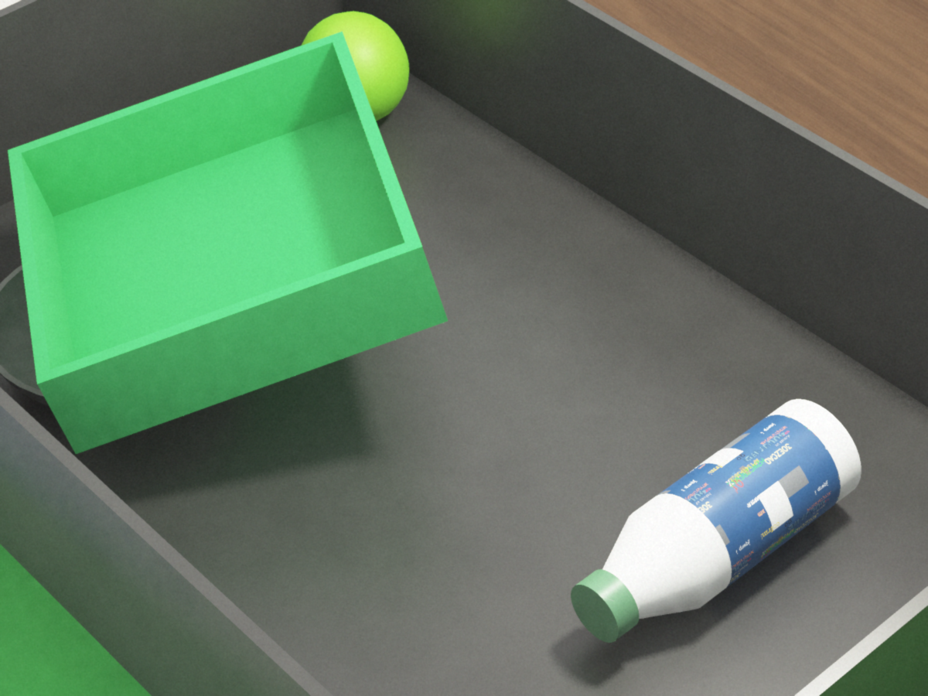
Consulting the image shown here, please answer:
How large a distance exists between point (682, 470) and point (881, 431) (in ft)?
0.341

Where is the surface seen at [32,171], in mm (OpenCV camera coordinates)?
(-227, -93, 1089)

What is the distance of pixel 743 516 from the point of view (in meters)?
0.931

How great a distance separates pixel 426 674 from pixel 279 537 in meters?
0.109

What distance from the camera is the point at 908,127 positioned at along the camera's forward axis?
2265mm

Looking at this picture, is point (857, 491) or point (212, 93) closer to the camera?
point (857, 491)

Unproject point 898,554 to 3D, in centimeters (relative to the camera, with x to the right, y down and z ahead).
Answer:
(20.4, 9.7, 97.4)

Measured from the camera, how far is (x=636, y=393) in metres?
1.057

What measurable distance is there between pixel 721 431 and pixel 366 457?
0.178m

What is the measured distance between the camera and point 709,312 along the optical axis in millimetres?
1101

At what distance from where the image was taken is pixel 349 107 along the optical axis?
1.110m

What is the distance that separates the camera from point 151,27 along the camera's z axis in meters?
1.187

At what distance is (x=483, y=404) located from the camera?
3.454 feet

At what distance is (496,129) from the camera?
122.2cm

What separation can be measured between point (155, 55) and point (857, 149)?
1315mm

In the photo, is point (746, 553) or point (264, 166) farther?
point (264, 166)

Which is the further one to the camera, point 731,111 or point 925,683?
point 731,111
